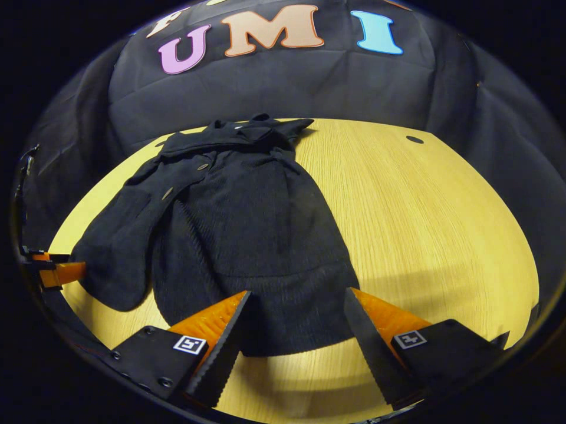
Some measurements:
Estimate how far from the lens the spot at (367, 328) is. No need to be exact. 82 millimeters
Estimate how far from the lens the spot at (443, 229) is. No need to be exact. 165 millimeters
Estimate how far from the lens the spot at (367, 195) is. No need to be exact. 221 millimeters
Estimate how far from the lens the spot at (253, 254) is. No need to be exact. 163 millimeters
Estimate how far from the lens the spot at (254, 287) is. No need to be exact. 139 millimeters
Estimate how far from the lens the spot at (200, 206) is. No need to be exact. 212 millimeters
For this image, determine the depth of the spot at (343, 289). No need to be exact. 133 millimeters
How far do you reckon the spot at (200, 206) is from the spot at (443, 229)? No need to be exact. 281 millimeters
